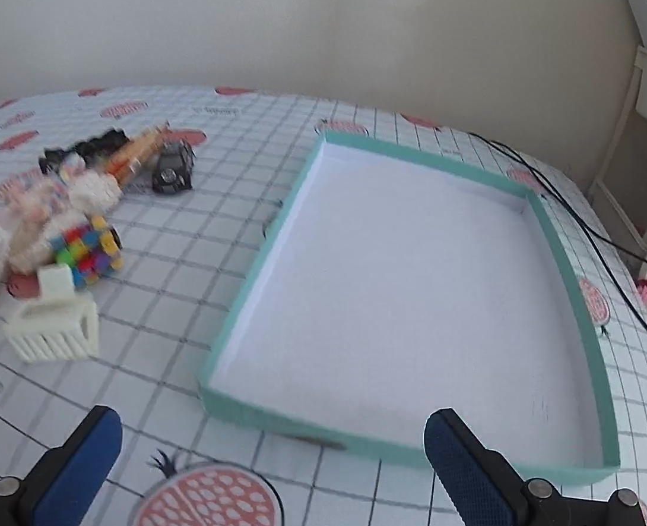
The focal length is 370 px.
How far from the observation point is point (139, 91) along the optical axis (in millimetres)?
540

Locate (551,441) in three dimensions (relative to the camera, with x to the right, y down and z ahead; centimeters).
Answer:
(14.1, 9.9, 16.8)

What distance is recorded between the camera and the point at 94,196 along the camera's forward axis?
247 millimetres

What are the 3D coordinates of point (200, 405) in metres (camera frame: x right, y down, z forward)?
(-0.060, 0.070, 0.164)

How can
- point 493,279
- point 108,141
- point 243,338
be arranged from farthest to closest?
point 108,141 > point 493,279 > point 243,338

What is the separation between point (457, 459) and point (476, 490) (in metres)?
0.011

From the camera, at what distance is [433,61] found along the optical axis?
0.512m

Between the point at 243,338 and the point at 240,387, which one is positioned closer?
the point at 240,387

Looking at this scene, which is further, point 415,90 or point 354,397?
point 415,90

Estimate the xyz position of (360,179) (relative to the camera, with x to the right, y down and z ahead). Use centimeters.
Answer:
(3.6, -7.9, 34.0)

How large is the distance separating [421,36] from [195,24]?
39.1cm

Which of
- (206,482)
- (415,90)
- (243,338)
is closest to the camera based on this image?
(206,482)

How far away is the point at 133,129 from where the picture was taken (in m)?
0.407

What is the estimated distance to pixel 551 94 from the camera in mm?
480

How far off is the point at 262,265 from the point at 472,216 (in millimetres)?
211

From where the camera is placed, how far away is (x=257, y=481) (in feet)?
0.459

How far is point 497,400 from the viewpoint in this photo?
18.6 centimetres

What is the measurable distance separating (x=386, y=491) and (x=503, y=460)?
3.72 inches

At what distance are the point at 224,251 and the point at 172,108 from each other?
0.341 meters

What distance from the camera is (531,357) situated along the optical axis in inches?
8.34

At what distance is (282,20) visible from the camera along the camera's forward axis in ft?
1.696

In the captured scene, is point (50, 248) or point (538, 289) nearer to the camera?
point (50, 248)

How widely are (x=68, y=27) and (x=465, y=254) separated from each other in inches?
35.35
